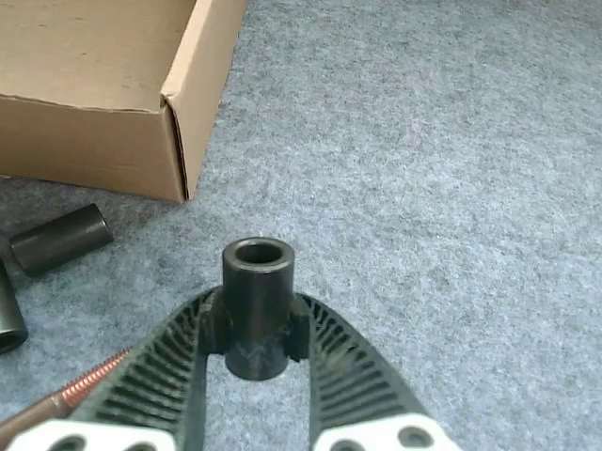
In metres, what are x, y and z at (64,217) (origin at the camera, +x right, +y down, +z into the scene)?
(-0.092, -0.001, 0.172)

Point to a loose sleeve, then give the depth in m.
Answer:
[61, 238], 0.167 m

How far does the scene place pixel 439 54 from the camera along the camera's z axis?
0.280m

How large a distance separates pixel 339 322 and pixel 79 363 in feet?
0.354

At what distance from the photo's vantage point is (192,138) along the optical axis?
0.175m

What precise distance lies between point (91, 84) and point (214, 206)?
0.099 metres

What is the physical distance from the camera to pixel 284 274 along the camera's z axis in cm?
10.3

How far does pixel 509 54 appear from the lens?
11.39 inches

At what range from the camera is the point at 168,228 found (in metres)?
0.189

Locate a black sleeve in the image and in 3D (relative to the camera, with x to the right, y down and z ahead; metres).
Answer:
[256, 292], at (-0.009, 0.017, 0.102)

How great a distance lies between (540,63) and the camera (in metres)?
0.289

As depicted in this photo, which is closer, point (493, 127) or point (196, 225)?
point (196, 225)

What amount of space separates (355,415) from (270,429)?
0.088 metres

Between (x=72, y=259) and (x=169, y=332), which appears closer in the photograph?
(x=169, y=332)

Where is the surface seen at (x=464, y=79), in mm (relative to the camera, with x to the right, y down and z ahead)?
(107, -88, 270)

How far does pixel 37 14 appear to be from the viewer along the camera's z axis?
0.247 meters

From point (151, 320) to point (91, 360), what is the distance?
0.025 m

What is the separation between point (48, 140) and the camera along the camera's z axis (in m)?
0.157
